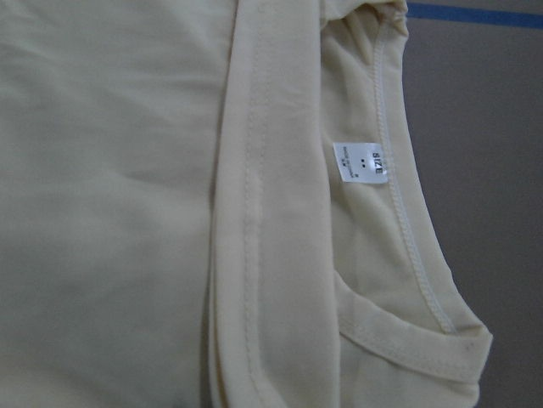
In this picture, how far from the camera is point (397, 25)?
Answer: Its depth is about 20.7 cm.
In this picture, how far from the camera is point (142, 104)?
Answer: Its depth is about 16.7 cm.
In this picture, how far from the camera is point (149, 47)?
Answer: Its depth is about 17.7 cm.
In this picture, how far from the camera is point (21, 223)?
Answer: Its depth is about 13.8 cm.
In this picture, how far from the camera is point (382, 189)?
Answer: Its depth is about 18.2 cm.
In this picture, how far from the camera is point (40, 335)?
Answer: Its depth is about 13.3 cm.
